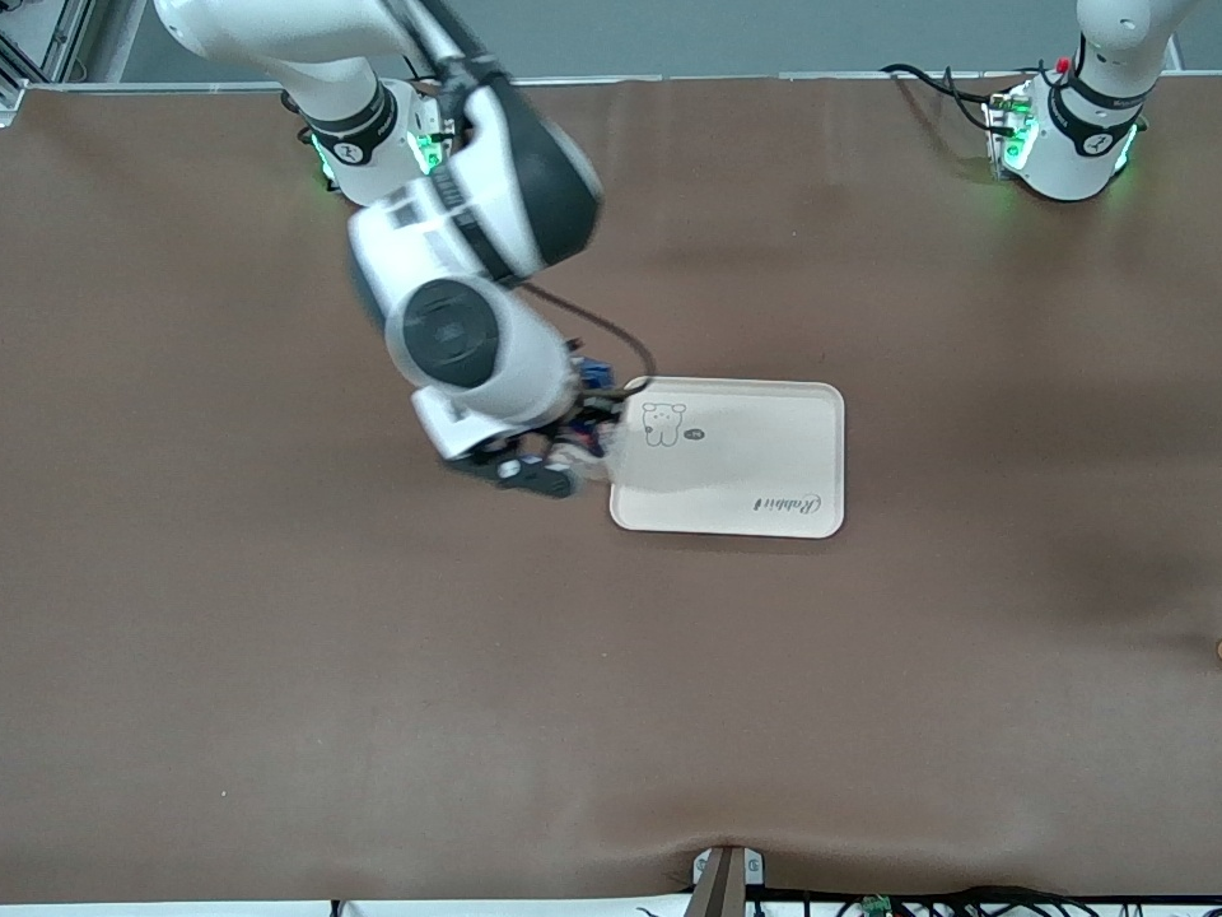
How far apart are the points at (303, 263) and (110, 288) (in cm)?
29.1
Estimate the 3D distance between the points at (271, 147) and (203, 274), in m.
0.24
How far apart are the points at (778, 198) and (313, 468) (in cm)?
77.0
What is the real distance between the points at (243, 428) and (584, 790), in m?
0.68
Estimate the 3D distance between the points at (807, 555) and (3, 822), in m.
1.01
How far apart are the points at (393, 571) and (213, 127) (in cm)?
82.3
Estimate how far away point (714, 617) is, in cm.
105.8
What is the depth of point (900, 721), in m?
1.01
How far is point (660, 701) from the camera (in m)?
1.02
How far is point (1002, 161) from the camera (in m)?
1.28
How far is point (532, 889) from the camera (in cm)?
95.0
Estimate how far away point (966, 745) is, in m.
1.00
